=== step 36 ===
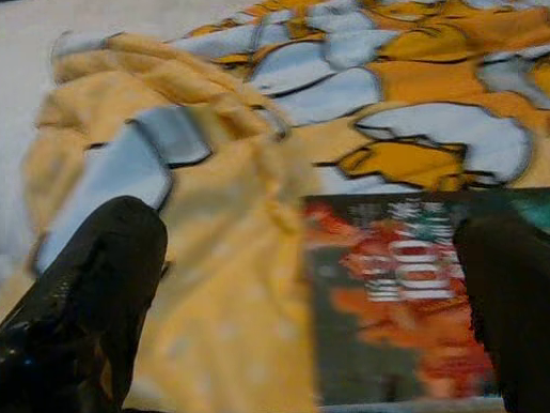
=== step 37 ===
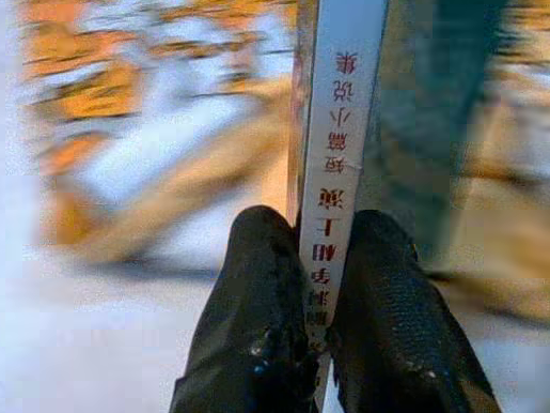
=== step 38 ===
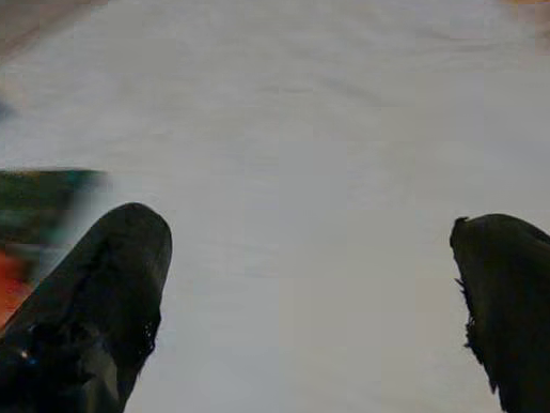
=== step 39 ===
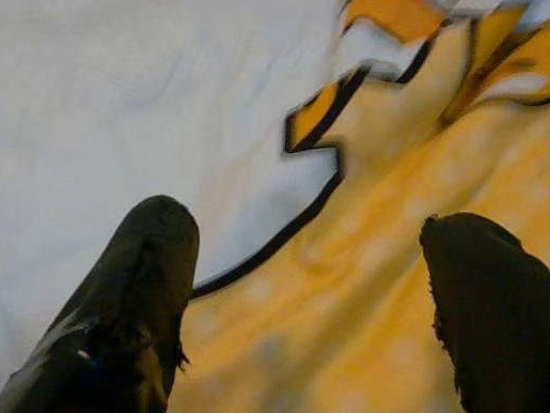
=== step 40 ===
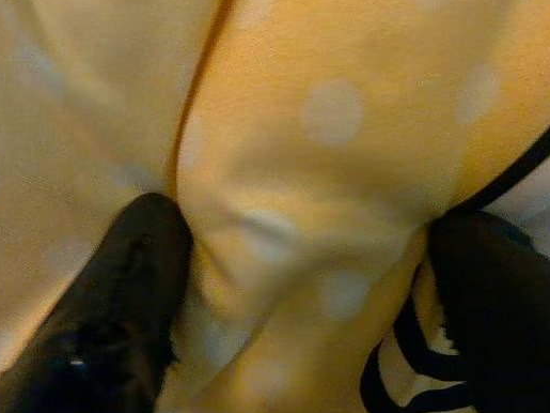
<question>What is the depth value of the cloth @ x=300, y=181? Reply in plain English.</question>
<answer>Measured from the camera, the cloth @ x=300, y=181 is 0.078 m away.</answer>
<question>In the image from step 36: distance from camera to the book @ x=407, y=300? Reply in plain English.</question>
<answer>The book @ x=407, y=300 is at a depth of 0.239 m.</answer>
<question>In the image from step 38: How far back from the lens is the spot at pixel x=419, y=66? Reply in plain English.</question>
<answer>From where the picture was taken, the spot at pixel x=419, y=66 is about 0.504 m away.</answer>
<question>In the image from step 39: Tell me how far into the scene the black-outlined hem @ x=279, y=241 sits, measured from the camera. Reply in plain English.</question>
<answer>The camera depth at the black-outlined hem @ x=279, y=241 is 0.199 m.</answer>
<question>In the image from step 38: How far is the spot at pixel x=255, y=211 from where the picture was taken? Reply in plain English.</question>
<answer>The spot at pixel x=255, y=211 is at a depth of 0.343 m.</answer>
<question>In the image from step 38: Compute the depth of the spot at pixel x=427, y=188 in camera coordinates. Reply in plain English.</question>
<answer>The camera sees the spot at pixel x=427, y=188 at a depth of 0.345 m.</answer>
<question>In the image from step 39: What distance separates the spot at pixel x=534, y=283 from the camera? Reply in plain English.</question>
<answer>The estimated depth of the spot at pixel x=534, y=283 from the camera is 0.072 m.</answer>
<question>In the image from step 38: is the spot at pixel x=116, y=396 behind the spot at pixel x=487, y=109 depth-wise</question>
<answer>no</answer>
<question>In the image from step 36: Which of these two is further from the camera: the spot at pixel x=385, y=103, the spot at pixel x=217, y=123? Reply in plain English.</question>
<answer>Comparing how far the spot at pixel x=385, y=103 and the spot at pixel x=217, y=123 are from the camera, the farther is the spot at pixel x=385, y=103.</answer>
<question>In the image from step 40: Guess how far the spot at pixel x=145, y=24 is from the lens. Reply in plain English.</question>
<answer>The distance from the camera to the spot at pixel x=145, y=24 comes out to 0.070 m.</answer>
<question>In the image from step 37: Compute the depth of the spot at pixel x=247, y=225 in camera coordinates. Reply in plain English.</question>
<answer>The z-distance from the camera to the spot at pixel x=247, y=225 is 0.080 m.</answer>
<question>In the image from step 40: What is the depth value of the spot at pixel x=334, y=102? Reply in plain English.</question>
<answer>The spot at pixel x=334, y=102 is at a depth of 0.071 m.</answer>
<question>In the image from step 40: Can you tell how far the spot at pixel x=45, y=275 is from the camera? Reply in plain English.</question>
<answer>The estimated depth of the spot at pixel x=45, y=275 from the camera is 0.095 m.</answer>
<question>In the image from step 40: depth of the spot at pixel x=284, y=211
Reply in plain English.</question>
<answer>From where the picture was taken, the spot at pixel x=284, y=211 is about 0.079 m away.</answer>
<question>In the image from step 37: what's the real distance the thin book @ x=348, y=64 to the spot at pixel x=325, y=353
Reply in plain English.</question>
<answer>distance from the thin book @ x=348, y=64 to the spot at pixel x=325, y=353 is roughly 0.055 m</answer>
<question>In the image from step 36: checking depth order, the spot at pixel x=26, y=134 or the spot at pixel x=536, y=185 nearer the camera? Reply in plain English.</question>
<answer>The spot at pixel x=26, y=134 and the spot at pixel x=536, y=185 differ in depth, and the closer of them is the spot at pixel x=536, y=185.</answer>
